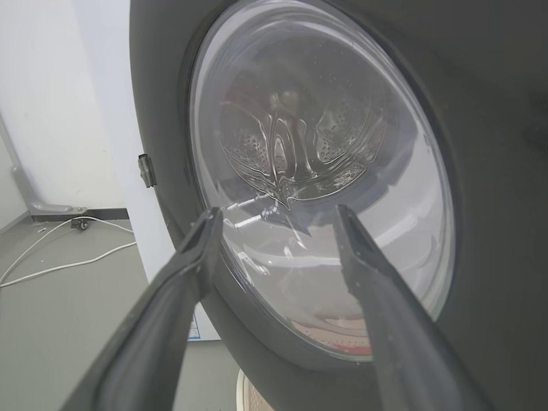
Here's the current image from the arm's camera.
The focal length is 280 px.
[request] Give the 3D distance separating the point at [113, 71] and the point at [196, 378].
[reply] roughly 23.5 inches
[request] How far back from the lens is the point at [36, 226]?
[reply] roughly 45.3 inches
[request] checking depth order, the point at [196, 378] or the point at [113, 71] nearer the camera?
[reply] the point at [113, 71]
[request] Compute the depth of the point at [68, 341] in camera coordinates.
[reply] roughly 27.6 inches
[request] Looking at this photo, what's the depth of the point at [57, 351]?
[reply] roughly 26.6 inches
